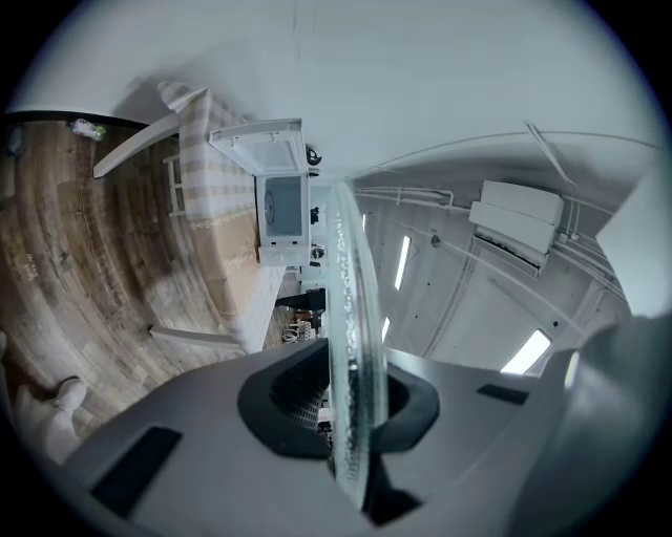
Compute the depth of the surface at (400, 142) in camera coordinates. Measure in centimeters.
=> 122.3 cm
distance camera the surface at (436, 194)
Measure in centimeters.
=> 202.1 cm
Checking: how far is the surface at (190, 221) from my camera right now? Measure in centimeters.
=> 33.7 cm
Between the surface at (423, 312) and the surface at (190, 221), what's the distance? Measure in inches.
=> 169.8 in
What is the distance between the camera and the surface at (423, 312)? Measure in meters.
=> 3.566 m
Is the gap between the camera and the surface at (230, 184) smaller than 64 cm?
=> yes
